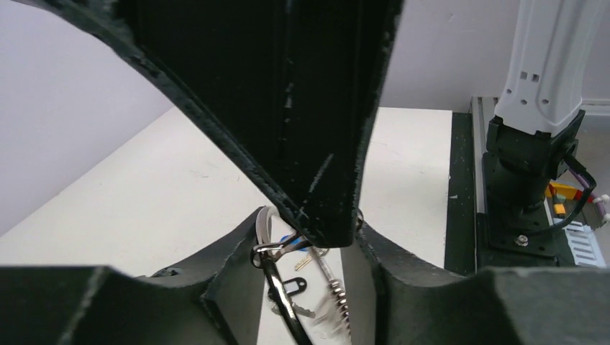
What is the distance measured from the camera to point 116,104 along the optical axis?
2.263ft

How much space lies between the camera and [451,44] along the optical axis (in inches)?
24.17

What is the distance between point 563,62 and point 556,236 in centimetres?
21.0

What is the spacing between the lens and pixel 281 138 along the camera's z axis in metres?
0.08

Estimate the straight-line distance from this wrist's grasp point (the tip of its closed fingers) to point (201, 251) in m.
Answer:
0.07

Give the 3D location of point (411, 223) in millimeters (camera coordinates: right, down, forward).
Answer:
(141, 66, 428)

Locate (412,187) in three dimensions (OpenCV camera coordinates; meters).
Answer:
(0.161, 0.019, 0.482)

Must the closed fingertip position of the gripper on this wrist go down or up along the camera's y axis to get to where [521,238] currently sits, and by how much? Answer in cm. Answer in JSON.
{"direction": "down", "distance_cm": 5.8}

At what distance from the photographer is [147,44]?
0.07m

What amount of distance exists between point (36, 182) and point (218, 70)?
2.272 ft

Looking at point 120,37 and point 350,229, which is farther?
point 350,229

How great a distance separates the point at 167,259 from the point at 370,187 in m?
0.32

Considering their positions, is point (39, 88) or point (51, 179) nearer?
point (39, 88)

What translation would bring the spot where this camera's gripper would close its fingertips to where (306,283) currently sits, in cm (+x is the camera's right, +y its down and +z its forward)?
(-0.1, 11.3, 23.0)

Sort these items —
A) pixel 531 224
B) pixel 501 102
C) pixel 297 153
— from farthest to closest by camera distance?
pixel 531 224 → pixel 501 102 → pixel 297 153

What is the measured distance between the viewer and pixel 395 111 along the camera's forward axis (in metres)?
0.66

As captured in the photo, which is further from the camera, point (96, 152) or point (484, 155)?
point (96, 152)

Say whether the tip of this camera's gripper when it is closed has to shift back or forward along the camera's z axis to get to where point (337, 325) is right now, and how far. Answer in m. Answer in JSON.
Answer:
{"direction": "forward", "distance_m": 0.187}

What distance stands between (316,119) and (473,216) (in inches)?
16.68

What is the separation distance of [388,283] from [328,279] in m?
0.33

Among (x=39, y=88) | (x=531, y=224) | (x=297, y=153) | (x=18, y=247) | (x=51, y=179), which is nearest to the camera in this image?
(x=297, y=153)

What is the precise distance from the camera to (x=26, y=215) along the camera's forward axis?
0.56 meters

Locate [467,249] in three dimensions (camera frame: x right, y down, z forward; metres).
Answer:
(0.201, 0.093, 0.391)

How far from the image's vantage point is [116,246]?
0.47 m

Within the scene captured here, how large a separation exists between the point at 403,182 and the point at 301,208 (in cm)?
42.9

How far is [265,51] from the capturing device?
7.2 cm

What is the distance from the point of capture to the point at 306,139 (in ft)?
0.27
